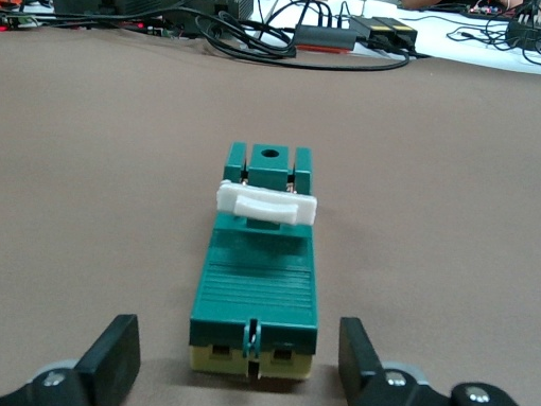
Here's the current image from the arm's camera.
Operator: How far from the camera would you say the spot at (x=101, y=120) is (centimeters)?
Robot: It's about 33.8 centimeters away.
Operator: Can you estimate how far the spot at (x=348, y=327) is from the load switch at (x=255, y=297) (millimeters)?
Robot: 34 millimeters or so.
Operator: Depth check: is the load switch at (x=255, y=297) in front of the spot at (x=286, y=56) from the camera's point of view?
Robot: yes
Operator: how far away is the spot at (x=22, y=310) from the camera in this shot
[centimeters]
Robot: It's roughly 17.1 centimeters from the lens.
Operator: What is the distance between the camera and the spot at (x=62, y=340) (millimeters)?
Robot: I'd estimate 159 millimeters.
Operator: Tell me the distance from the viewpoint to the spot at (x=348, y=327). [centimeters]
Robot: Somewhere near 14.3 centimeters.
